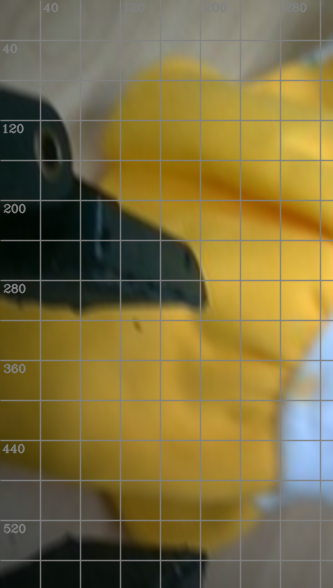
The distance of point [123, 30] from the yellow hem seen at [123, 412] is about 11.8 cm.
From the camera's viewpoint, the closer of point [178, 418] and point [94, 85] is point [178, 418].
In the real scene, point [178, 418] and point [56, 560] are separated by 5.5 cm, point to point.
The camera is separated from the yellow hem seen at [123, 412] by 13.6 cm.
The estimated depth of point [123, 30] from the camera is 19.5 cm.
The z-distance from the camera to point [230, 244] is 14.7 cm.
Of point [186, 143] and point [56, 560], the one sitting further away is point [186, 143].
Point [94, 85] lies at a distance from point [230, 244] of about 6.9 cm.
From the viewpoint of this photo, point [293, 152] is 15.4 cm away.
